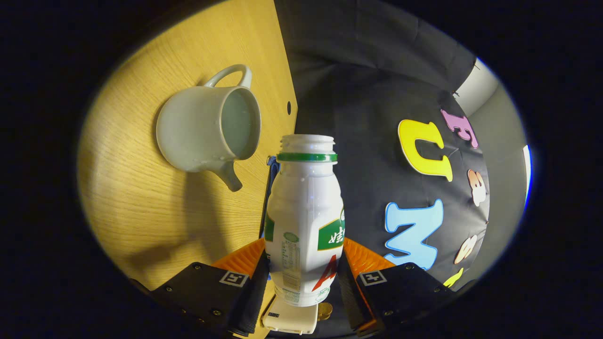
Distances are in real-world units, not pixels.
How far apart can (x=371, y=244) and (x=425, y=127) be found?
2.048ft

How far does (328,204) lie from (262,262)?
0.233 ft

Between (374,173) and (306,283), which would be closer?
(306,283)

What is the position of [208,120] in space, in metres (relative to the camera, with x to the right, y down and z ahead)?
(-0.051, -0.032, 0.066)

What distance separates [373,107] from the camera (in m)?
0.551

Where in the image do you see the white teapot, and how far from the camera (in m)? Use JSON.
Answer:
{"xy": [207, 130], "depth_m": 0.068}

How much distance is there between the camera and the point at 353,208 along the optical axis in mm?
445

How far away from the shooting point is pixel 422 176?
43.8cm

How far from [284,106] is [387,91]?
1.652ft

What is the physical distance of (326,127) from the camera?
1.889 feet

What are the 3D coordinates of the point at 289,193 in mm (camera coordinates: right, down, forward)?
(-7, 13, 85)

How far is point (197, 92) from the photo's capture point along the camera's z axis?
68 millimetres

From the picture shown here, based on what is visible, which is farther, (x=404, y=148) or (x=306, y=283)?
(x=404, y=148)

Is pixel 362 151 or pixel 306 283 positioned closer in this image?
pixel 306 283

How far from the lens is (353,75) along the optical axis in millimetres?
532

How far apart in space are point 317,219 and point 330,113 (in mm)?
602

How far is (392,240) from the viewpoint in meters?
0.390

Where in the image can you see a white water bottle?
(306, 225)

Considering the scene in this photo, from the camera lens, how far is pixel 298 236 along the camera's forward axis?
81 mm
